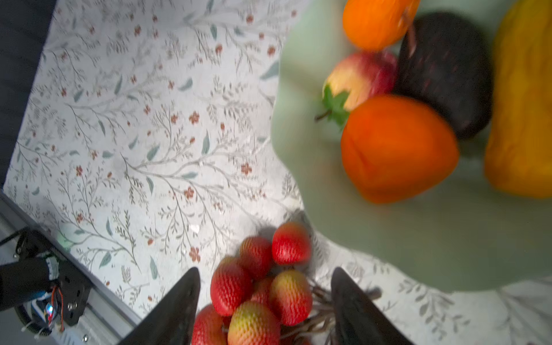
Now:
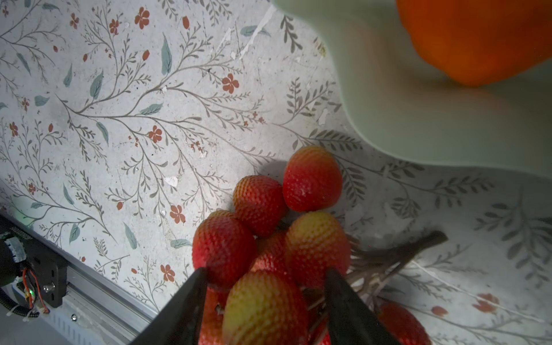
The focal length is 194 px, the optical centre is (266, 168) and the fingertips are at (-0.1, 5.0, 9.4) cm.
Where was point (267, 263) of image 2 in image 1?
[259, 299]
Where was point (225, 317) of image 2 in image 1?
[228, 333]
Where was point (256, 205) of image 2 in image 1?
[254, 257]
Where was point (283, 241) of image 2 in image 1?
[270, 286]
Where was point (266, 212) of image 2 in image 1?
[260, 263]
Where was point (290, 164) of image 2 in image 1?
[278, 232]
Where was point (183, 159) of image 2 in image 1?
[206, 214]
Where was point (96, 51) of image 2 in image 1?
[158, 131]
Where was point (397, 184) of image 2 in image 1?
[349, 253]
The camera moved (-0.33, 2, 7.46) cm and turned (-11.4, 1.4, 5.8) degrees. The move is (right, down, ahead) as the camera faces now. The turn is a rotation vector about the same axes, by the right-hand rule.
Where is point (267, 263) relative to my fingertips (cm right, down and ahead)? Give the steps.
In image 1: (259, 299)
Lens distortion: small, but non-square pixels can throw off triangulation
Depth ≈ 11.6 cm
Right of the camera ≈ 0.1 cm
Down from the camera ≈ 5.4 cm
From the fingertips = (right, down, depth) − fingertips = (0.1, 5.4, 11.6) − (-0.1, 5.0, 9.4) = (0.2, 0.4, 2.2) cm
Is that point where the fingertips would close? no
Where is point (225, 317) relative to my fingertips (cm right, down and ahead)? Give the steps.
In image 1: (228, 333)
Lens distortion: small, but non-square pixels can throw off triangulation
Depth ≈ 8.0 cm
Right of the camera ≈ -1.7 cm
Down from the camera ≈ 5.8 cm
From the fingertips = (right, down, depth) − fingertips = (-1.7, 5.8, 8.0) − (-0.1, 5.0, 9.4) = (-1.6, 0.8, -1.4) cm
Is that point where the fingertips would close? yes
